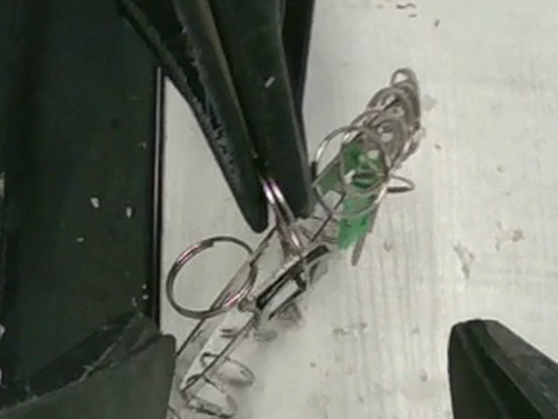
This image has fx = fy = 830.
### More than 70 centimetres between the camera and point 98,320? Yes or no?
No.

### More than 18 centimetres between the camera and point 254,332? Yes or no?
Yes.

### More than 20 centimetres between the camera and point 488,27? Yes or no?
Yes.

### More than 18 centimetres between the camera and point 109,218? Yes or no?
Yes.

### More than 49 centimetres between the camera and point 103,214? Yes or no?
No.

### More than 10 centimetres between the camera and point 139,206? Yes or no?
Yes.

